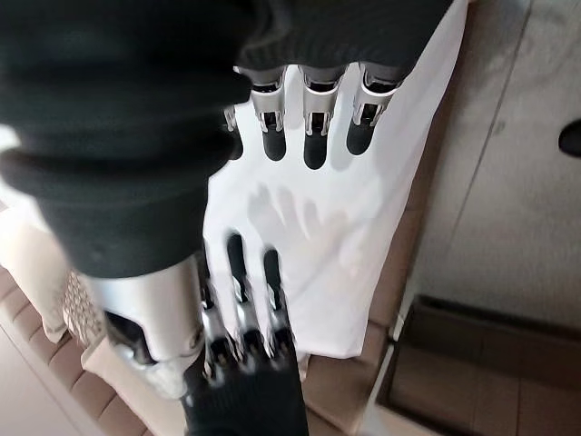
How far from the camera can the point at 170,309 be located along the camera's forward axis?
0.375 feet

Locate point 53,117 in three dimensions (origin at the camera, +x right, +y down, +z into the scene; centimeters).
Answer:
(-4.9, -2.5, 6.3)

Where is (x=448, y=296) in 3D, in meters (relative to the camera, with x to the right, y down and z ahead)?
(0.563, 0.212, 0.941)

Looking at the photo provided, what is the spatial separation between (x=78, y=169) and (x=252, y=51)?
0.218 feet

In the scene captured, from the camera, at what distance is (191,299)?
11.9 centimetres

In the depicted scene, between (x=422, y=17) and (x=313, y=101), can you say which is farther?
(x=313, y=101)

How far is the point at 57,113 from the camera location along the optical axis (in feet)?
0.203

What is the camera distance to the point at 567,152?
1.947 ft

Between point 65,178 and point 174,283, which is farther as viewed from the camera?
point 174,283

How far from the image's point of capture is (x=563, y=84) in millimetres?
548

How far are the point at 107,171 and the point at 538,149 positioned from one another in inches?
33.24

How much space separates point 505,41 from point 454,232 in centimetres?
46.0

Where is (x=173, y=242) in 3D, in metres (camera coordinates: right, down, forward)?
(-0.036, 0.004, 0.101)

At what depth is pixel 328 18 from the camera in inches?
3.32

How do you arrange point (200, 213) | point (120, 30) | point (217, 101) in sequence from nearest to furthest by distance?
point (120, 30) < point (217, 101) < point (200, 213)

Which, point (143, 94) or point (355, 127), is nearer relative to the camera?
point (143, 94)

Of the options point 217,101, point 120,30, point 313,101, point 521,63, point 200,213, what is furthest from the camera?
point 521,63

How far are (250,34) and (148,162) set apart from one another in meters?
0.044

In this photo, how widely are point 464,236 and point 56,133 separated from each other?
3.101 feet

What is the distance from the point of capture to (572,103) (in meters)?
0.556

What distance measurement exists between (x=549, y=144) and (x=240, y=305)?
0.770 metres

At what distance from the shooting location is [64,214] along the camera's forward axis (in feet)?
0.270

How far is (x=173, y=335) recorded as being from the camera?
0.120m
